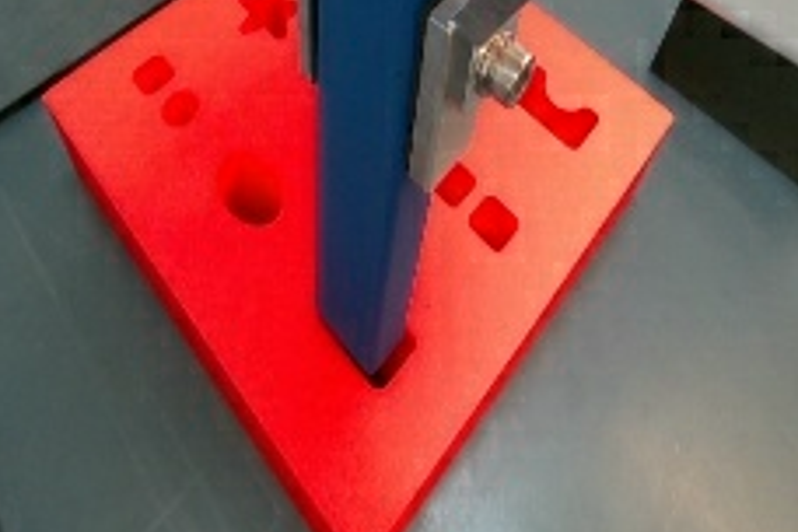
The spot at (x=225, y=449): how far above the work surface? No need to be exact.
Measured up from the work surface, the spot at (x=225, y=449) is at 0 inches.

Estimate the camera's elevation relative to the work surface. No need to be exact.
The lens's height over the work surface is 10 inches.

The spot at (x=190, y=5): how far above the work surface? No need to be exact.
Relative to the work surface, the height of the spot at (x=190, y=5) is 2 inches.

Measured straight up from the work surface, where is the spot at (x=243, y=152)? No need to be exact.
The spot at (x=243, y=152) is 2 inches above the work surface.

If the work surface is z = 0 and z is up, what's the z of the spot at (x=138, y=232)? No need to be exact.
The spot at (x=138, y=232) is 2 inches above the work surface.

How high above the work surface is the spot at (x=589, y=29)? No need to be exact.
Relative to the work surface, the height of the spot at (x=589, y=29) is 0 inches.

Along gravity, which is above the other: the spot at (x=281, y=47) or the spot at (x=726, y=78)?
Of the spot at (x=281, y=47) and the spot at (x=726, y=78), the spot at (x=281, y=47) is higher.

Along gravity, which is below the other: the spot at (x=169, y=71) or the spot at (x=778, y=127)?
The one that's lower is the spot at (x=778, y=127).

